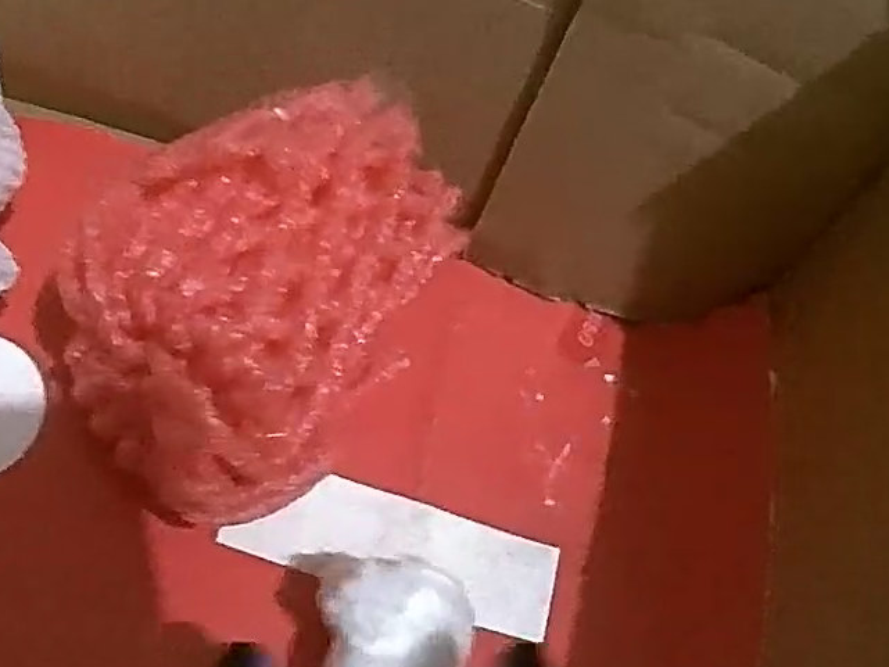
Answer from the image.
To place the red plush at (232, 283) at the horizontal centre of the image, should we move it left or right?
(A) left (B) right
(B) right
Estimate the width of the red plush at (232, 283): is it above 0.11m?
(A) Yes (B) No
(B) No
